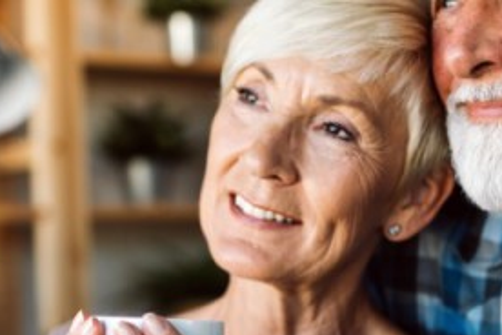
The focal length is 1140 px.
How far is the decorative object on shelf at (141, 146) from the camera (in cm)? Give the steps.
Opposite edges: (150, 102), (149, 203)
Physical size ≈ 32.6 cm
Apparent size = sqrt((150 - 149)^2 + (203 - 102)^2) = 101 px
Distance from the camera = focal length * physical size / apparent size = 1140 * 32.6 / 101 = 368.0 cm
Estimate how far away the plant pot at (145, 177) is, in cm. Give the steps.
Opposite edges: (142, 155), (142, 204)
Physical size ≈ 15.8 cm
Apparent size = 204 - 155 = 49 px
Distance from the camera = focal length * physical size / apparent size = 1140 * 15.8 / 49 = 367.6 cm
